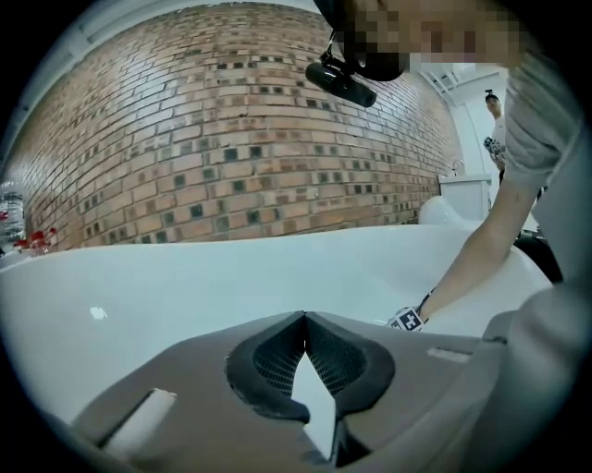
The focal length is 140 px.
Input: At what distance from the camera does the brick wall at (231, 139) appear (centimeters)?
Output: 41.5cm.
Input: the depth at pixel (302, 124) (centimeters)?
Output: 48.5cm.
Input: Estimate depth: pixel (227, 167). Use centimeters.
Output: 43.0cm.
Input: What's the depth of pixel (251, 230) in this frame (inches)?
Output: 19.6in.
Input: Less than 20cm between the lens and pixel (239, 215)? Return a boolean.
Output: False
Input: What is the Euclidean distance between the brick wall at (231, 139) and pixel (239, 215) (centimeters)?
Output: 28.3cm.
